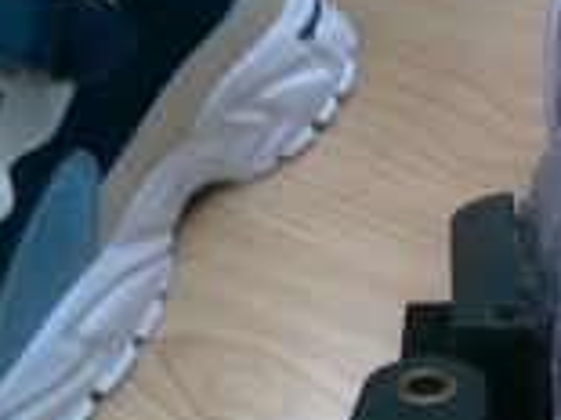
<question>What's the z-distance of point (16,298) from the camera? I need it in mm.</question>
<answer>approximately 198 millimeters</answer>
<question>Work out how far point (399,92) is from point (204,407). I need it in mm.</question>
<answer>approximately 128 millimeters</answer>
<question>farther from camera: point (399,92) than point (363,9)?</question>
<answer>no</answer>
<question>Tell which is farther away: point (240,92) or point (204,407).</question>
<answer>point (240,92)</answer>
